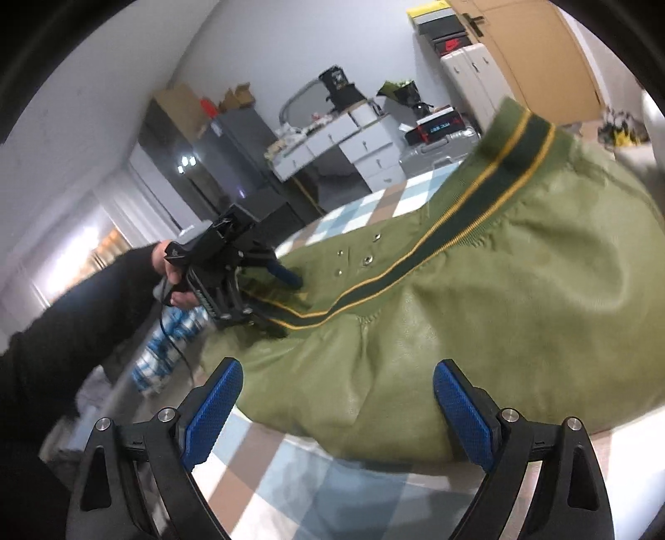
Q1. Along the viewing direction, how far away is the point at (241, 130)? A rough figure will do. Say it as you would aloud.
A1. One hundred sixty-two centimetres.

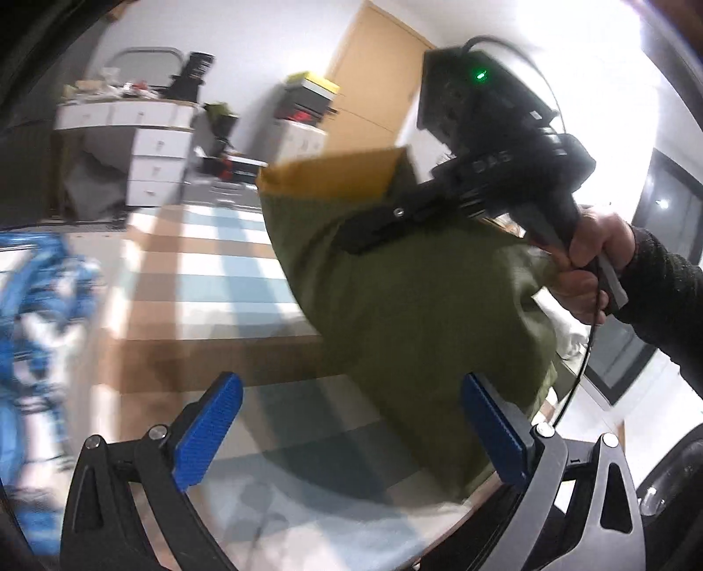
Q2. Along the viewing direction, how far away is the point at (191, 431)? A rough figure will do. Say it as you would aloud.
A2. Seven centimetres.

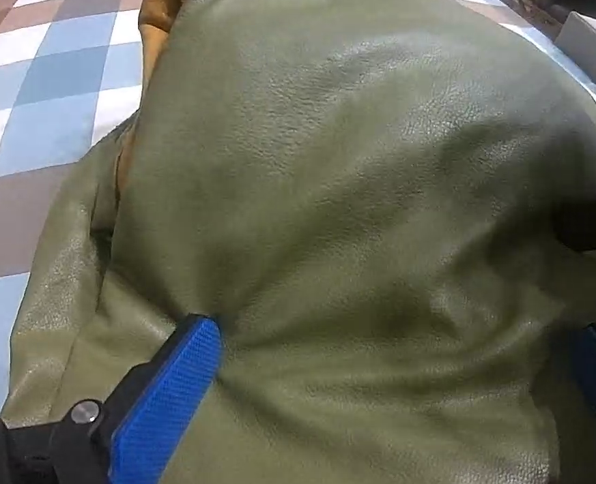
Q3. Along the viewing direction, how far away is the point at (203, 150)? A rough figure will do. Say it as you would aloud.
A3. Eleven centimetres.

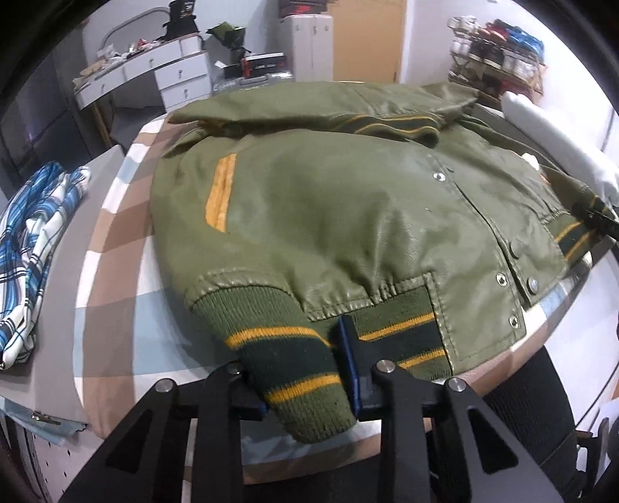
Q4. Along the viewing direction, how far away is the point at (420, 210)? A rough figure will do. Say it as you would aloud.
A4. Sixteen centimetres.

